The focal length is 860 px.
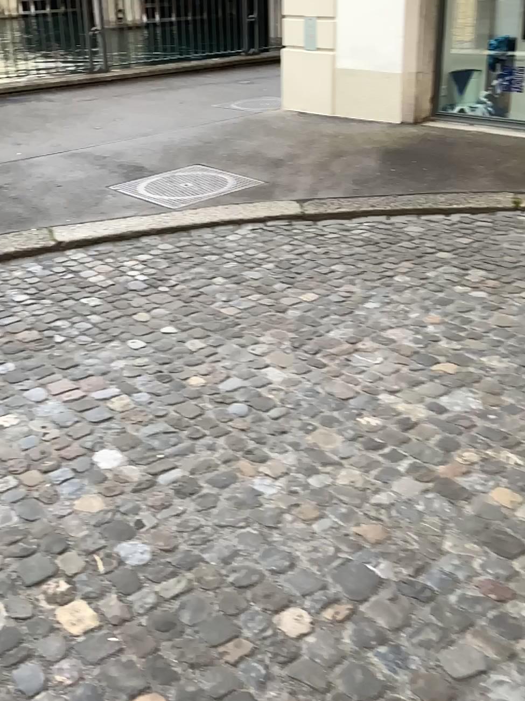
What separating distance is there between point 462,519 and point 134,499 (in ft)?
3.16

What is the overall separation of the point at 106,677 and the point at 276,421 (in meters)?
1.21

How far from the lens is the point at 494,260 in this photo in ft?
14.4

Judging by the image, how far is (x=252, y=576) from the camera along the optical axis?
224 cm

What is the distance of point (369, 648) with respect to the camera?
1968mm

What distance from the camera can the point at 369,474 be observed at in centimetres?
264

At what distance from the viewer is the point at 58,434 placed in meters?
3.02

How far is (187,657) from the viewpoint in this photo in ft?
6.53

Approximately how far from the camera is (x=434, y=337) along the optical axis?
11.7 feet

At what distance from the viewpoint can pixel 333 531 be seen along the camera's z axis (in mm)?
2387

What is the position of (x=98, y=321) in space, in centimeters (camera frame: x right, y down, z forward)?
(-76, -14, 400)

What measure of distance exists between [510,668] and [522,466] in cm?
85

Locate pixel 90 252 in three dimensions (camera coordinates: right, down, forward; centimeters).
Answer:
(-99, -57, 499)

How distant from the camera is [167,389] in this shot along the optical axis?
129 inches

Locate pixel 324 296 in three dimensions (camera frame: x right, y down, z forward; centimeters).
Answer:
(30, -25, 407)
